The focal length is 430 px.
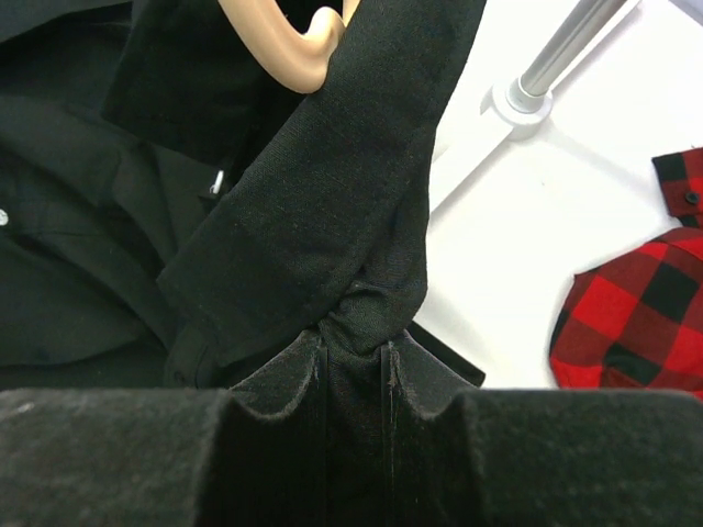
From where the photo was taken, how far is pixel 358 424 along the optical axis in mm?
105

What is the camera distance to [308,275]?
11.5cm

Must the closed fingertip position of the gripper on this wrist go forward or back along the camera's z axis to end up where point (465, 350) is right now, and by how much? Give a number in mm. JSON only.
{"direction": "forward", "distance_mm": 196}

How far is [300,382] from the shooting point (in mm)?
82

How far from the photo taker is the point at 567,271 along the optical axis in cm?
36.6

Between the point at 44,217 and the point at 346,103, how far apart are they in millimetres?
297

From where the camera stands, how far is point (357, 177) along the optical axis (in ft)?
0.359

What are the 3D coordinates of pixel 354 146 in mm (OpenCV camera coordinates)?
(-1, -30, 106)

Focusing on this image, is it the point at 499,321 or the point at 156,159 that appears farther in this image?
the point at 499,321

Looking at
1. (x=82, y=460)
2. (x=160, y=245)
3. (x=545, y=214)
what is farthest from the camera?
(x=545, y=214)

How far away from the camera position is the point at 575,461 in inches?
1.22

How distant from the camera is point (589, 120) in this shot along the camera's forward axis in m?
0.403

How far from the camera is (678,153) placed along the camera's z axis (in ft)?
1.291

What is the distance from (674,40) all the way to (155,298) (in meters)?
0.540

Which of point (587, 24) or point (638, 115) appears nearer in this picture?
point (587, 24)

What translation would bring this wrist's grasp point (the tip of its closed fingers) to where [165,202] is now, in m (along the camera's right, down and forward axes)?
(-0.120, -0.058, 0.120)

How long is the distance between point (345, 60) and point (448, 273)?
10.93 inches

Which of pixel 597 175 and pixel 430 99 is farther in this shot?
pixel 597 175

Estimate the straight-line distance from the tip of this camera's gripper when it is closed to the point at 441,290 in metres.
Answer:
0.217

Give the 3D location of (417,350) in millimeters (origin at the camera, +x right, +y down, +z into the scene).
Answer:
(14, 19, 101)

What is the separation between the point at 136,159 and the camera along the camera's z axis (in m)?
0.274

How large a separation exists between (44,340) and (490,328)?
32.3 centimetres

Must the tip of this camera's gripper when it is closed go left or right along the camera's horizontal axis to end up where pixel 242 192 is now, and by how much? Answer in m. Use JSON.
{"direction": "left", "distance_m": 0.028}

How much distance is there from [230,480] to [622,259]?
1.284ft

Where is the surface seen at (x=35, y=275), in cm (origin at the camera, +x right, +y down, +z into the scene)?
(-22.8, 0.4, 30.0)

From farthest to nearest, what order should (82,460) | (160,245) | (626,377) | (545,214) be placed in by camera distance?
(545,214) > (626,377) > (160,245) > (82,460)

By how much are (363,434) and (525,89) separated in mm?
344
